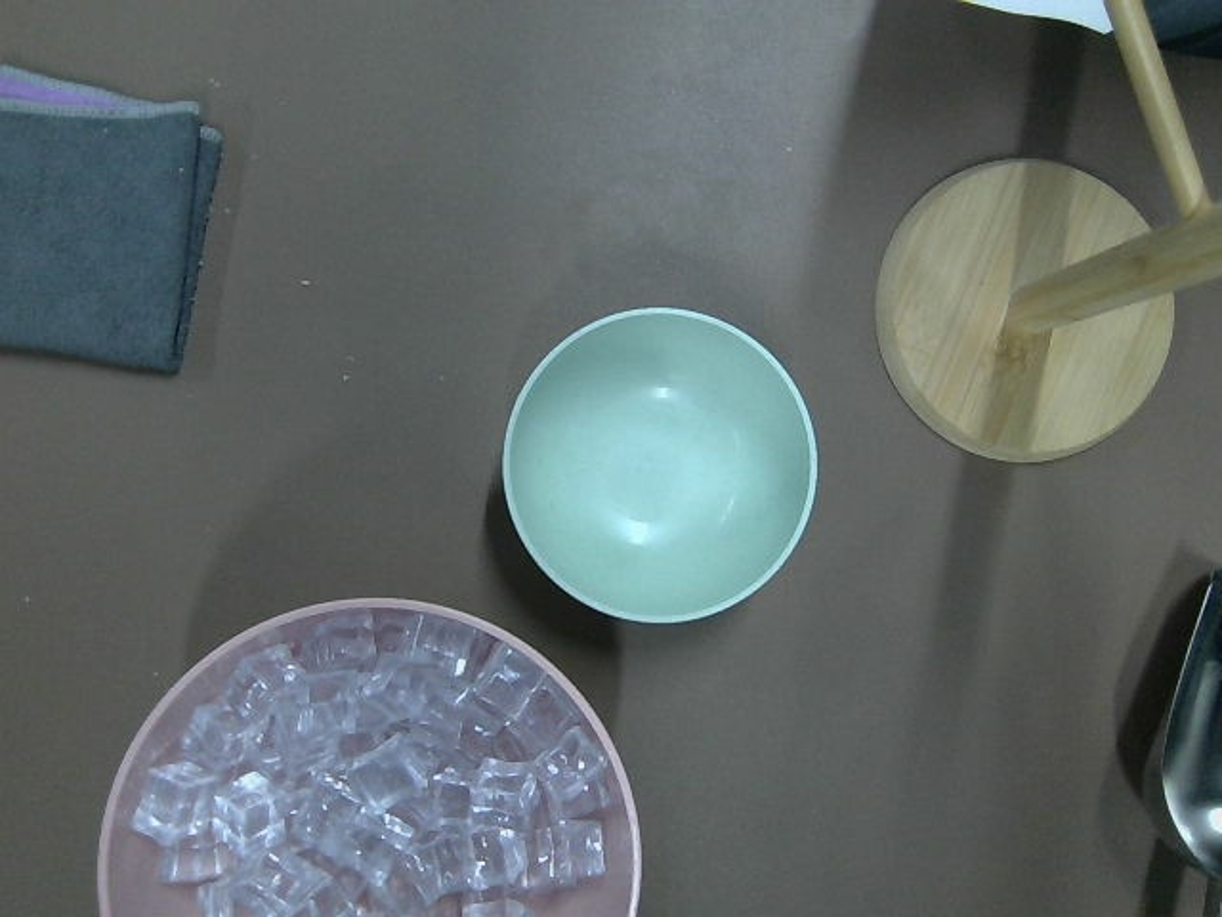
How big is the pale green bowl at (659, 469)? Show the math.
Actual size ≈ 13.4 cm
Opposite edges: (549, 575), (771, 353)
Apparent size = sqrt((771 - 549)^2 + (575 - 353)^2) = 314 px
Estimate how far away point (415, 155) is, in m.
0.431
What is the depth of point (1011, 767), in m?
0.436
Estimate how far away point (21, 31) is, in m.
0.423
